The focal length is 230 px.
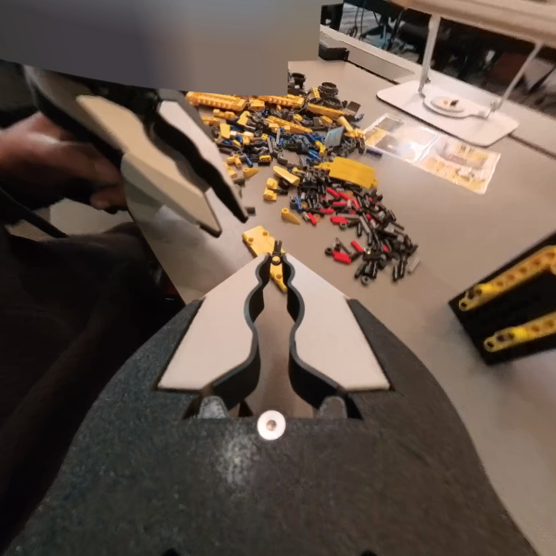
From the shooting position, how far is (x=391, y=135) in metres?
0.37

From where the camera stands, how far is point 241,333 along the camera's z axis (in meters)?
0.08

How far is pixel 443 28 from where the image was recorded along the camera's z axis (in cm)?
148.6

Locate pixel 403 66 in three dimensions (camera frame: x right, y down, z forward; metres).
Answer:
(0.307, -0.520, 0.573)

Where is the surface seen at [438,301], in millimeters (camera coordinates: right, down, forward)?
(144, 21, 209)

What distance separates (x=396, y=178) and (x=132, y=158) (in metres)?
0.31

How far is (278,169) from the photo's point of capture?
11.15 inches

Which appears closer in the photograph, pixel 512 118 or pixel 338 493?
pixel 338 493

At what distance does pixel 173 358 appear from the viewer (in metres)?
0.07

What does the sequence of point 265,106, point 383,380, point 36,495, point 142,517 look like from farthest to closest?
point 265,106 → point 36,495 → point 383,380 → point 142,517

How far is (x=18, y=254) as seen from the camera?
177 mm

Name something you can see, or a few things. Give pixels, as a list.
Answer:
- small black connector (276, 254)

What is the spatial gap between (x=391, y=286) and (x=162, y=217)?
0.23 meters

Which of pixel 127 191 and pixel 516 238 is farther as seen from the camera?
pixel 516 238

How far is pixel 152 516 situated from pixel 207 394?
0.082ft

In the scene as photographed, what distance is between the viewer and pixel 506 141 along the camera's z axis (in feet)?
1.29

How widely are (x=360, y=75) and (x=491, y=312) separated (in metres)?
0.58

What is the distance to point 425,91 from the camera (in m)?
0.47
